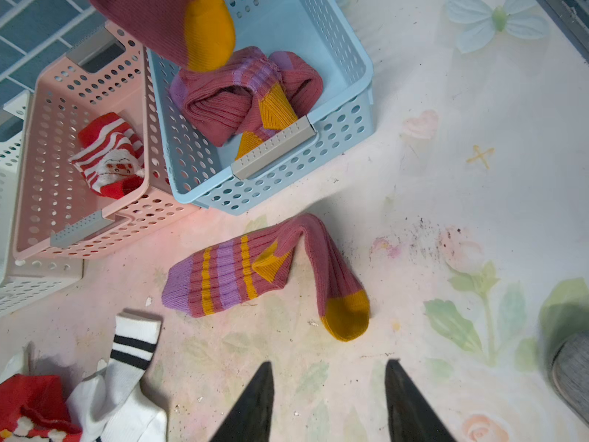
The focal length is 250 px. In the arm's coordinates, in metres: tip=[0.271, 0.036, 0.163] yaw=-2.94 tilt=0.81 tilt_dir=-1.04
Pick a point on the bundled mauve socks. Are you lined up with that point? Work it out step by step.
Bundled mauve socks: pixel (233, 103)
Where the gripper would land if lowered straight down: (375, 333)
Offset right in the image ≈ -0.152 m
Offset up in the image ≈ 0.242 m
Image right, in the arm's axes = (cos(yaw), sin(yaw)) = (cos(-2.94), sin(-2.94)) = (-0.980, -0.200)
Image up, in the arm's axes = (-sin(yaw), cos(yaw)) = (0.200, -0.980)
Move = offset right · image right + offset up · image up = -0.152 · (-0.980, -0.200) + 0.242 · (0.200, -0.980) = (0.197, -0.207) m
Target = tip + move = (0.271, 0.036) + (0.197, -0.207) = (0.468, -0.171) m
Distance to move = √(0.197² + (-0.207)²) = 0.286 m
Lined up (within 0.02 m)? 0.286 ≥ 0.02, so no
